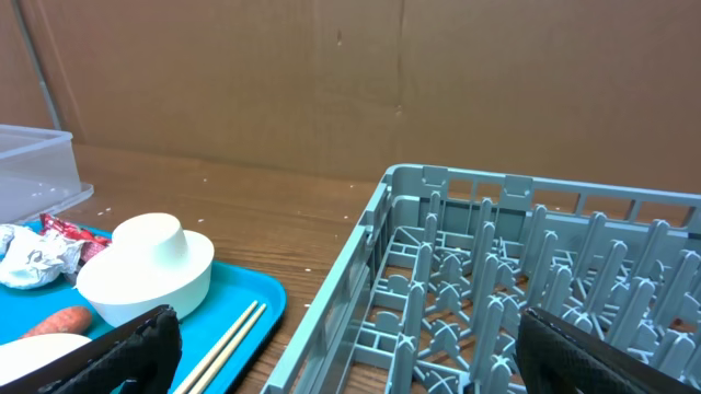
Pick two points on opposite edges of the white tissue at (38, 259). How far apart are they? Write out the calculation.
Real span: about 5.3 cm
Edges: (35, 287), (42, 236)
Apparent span = sqrt((42 - 35)^2 + (287 - 236)^2) = 51 px
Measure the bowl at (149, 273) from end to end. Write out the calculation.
Real span: about 9.5 cm
Edges: (113, 242), (193, 310)
Apparent span = sqrt((193 - 113)^2 + (310 - 242)^2) = 105 px
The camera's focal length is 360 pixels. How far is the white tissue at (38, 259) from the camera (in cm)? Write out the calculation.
Distance = focal length * real span / apparent span = 360 * 5.3 / 51 = 37.4 cm
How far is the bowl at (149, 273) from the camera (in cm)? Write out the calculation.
Distance = focal length * real span / apparent span = 360 * 9.5 / 105 = 32.6 cm
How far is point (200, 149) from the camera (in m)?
0.743
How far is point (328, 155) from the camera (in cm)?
65.5
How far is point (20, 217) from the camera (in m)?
0.505
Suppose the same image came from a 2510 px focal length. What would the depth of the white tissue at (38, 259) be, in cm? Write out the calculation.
Distance = focal length * real span / apparent span = 2510 * 5.3 / 51 = 260.8 cm
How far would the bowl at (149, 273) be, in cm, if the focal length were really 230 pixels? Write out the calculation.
Distance = focal length * real span / apparent span = 230 * 9.5 / 105 = 20.8 cm
